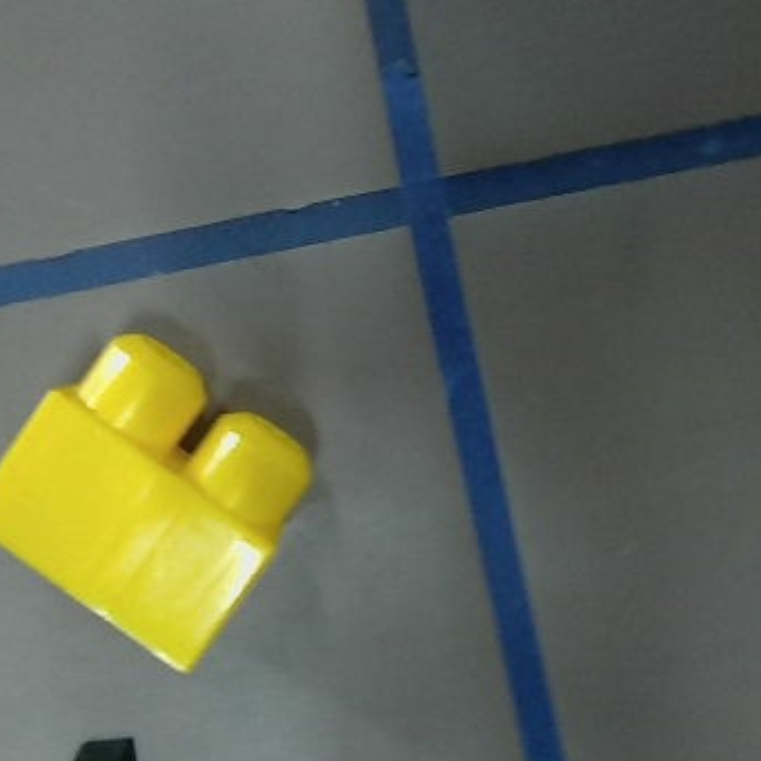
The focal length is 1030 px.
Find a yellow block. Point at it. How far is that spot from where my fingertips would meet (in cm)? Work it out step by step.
Where the fingertips would meet: at (457, 750), depth: about 16.0 cm
Yellow block: at (145, 530), depth: about 23.4 cm
Ahead = object depth - fingertip depth = 23.4 - 16.0 = 7.4 cm
Right of the fingertips: about -6.5 cm
Down from the fingertips: about -2.3 cm
Straight-line distance = sqrt(ahead^2 + right^2 + down^2) = sqrt(7.4^2 + (-6.5)^2 + (-2.3)^2) = 10.1 cm
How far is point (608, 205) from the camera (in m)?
0.259
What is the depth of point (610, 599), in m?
0.266
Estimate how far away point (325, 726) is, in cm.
27.0
